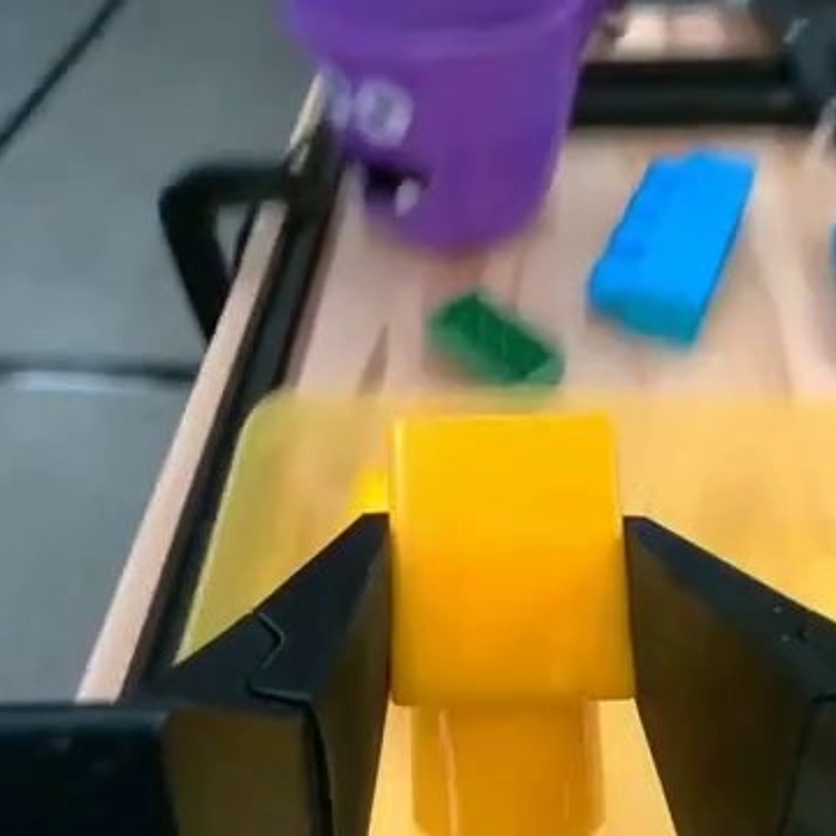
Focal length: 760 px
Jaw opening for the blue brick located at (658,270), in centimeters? Roughly 5.9 cm.
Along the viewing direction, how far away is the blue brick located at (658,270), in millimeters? Depth: 363 mm.
